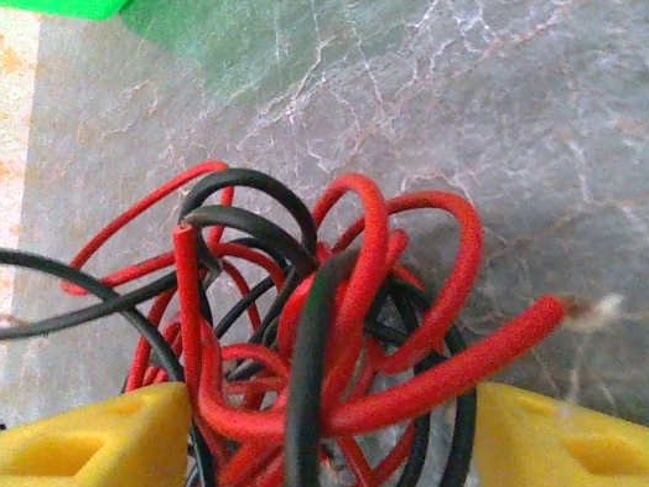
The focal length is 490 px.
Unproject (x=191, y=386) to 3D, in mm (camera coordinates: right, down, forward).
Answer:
(-25, 27, 94)

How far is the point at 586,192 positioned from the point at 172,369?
0.298ft

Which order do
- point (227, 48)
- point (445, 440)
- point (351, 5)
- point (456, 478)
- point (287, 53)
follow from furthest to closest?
point (227, 48), point (287, 53), point (351, 5), point (445, 440), point (456, 478)

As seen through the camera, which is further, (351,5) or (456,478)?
(351,5)

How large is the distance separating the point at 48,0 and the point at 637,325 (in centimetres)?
32.5

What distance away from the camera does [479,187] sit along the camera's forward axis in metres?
0.106

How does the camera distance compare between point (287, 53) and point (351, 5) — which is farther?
point (287, 53)

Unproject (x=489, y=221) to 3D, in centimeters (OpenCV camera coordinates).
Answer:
(3.6, -0.5, 10.3)

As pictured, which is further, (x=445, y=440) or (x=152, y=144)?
(x=152, y=144)

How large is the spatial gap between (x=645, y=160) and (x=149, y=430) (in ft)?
0.305

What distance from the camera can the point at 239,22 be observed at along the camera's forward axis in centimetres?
19.4

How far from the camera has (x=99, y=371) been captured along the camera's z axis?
11.74 inches

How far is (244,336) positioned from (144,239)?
0.112 m

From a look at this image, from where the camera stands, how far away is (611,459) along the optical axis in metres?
0.072

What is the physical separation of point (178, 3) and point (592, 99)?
0.221 meters

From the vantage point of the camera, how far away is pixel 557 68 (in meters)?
0.094

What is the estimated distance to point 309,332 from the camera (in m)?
0.063

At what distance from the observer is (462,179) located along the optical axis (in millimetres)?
109

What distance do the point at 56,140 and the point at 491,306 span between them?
0.457 m

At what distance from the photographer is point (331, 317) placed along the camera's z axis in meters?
0.065

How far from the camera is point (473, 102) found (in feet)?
0.354

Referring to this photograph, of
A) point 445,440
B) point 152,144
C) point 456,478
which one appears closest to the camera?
point 456,478

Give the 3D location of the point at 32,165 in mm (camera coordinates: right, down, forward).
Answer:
(-316, -85, 521)
